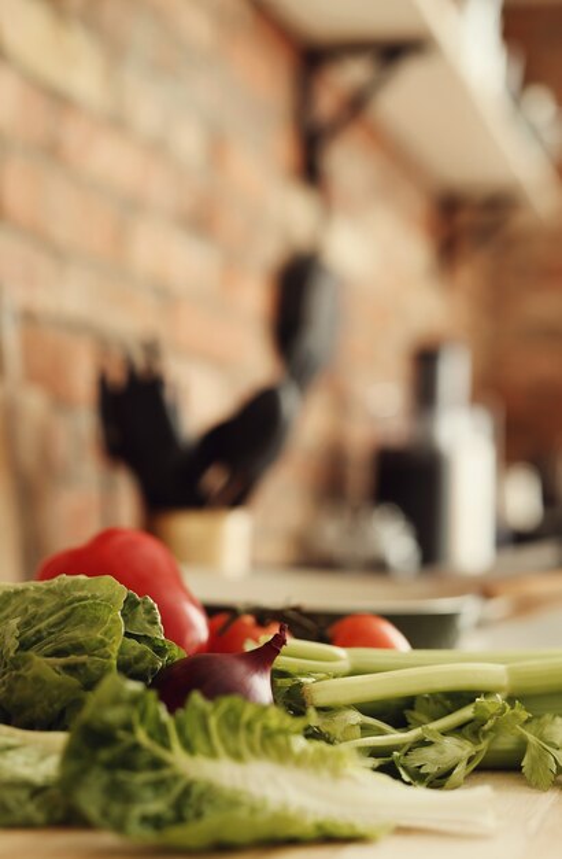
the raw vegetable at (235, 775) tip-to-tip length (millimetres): 223
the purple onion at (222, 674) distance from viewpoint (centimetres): 111.7
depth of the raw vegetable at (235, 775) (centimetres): 103.6
